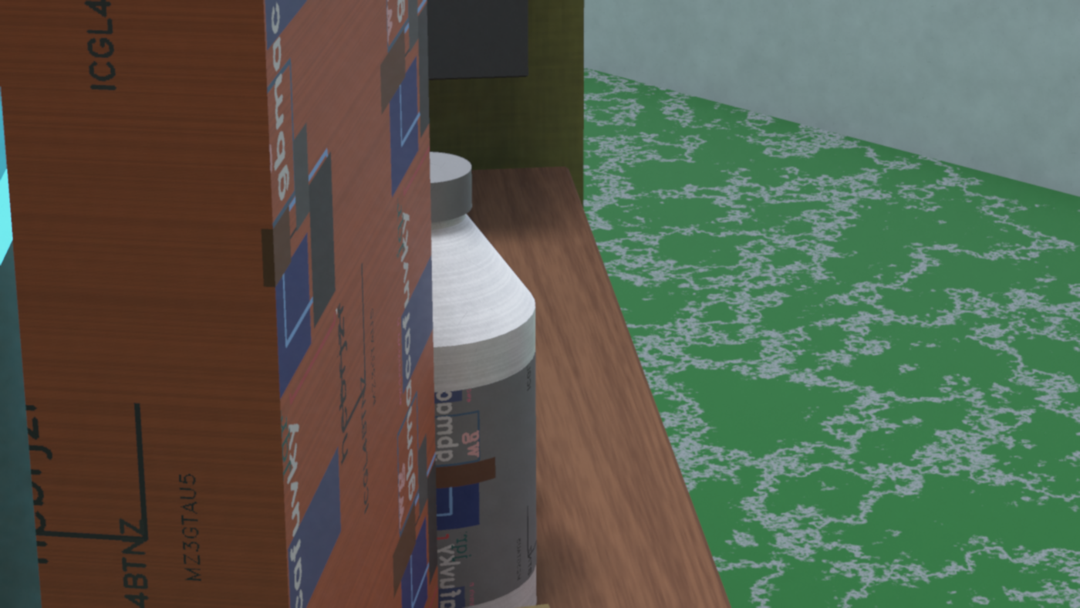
[INFO] distance the point at column 276, row 96 to the point at column 967, row 483 (millimetres): 2324
[INFO] the point at column 276, row 96 camera distance (millimetres): 602
[INFO] closer one (the point at column 121, row 4, the point at column 460, row 468): point at column 121, row 4
